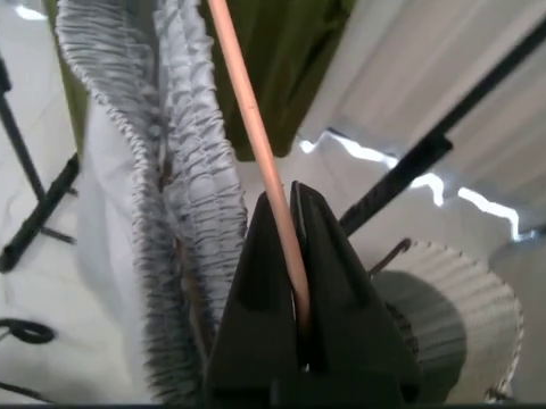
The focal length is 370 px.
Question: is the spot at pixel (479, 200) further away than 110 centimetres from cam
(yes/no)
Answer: Yes.

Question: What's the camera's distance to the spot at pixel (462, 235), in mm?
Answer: 1532 millimetres.

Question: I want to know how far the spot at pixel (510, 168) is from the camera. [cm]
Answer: 144.1 centimetres.

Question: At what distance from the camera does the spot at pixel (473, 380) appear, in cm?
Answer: 82.4 centimetres.

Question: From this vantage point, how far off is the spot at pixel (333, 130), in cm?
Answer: 148.7 centimetres.

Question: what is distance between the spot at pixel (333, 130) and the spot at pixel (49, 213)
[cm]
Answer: 105.1 centimetres.

